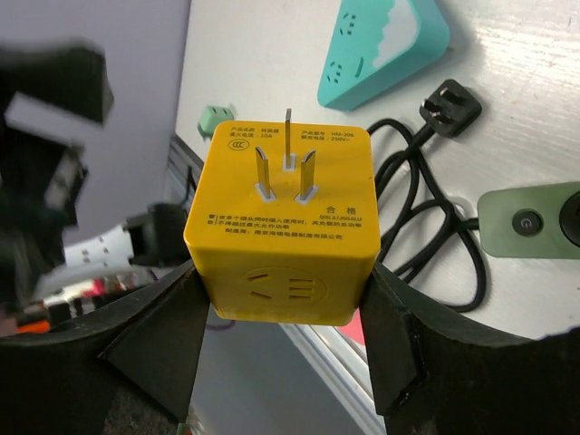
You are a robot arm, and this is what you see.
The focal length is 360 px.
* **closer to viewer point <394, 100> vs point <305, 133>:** point <305, 133>
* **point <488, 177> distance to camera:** 0.266 m
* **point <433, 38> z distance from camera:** 0.250 m
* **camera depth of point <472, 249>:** 0.273 m
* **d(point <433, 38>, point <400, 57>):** 0.025 m
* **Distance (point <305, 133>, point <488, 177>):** 0.194 m
